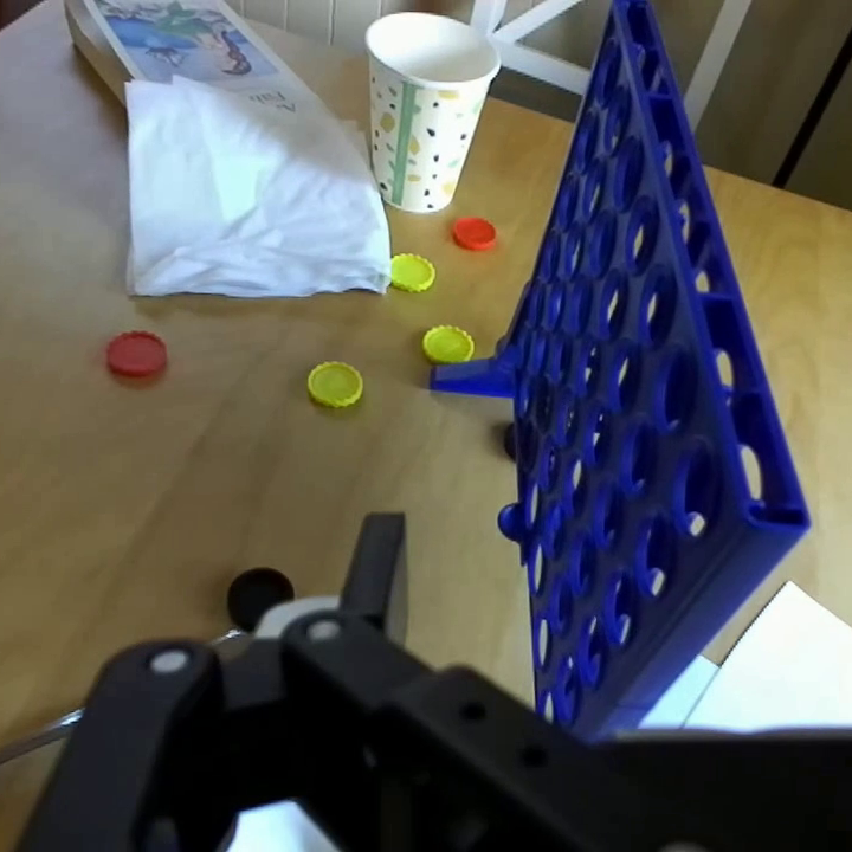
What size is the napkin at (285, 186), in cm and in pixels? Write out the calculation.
Real size: about 16.3 cm
Edges: (130, 188), (374, 185)
Size in the image = sqrt((374 - 130)^2 + (188 - 185)^2) = 244 px
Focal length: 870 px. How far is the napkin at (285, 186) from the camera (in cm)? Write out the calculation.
Distance from the camera = focal length * real size / size in the image = 870 * 16.3 / 244 = 58.1 cm
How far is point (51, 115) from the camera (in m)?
0.629
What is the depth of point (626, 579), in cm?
27.7
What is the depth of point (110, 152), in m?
0.615
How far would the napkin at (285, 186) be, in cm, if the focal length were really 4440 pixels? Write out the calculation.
Distance from the camera = focal length * real size / size in the image = 4440 * 16.3 / 244 = 296.6 cm
